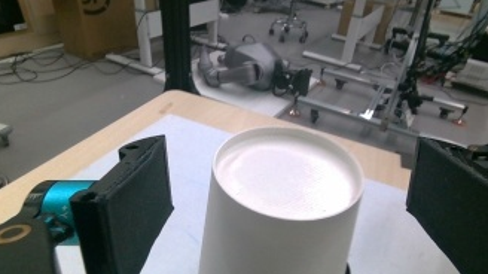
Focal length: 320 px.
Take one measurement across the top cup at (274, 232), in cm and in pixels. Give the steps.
Physical size ≈ 5.5 cm
Opposite edges: (206, 222), (350, 244)
Size in pixels = √((350 - 206)² + (244 - 222)²) = 146 px
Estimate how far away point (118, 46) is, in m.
2.35
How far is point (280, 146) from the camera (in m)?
0.14
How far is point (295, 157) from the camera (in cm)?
13.5
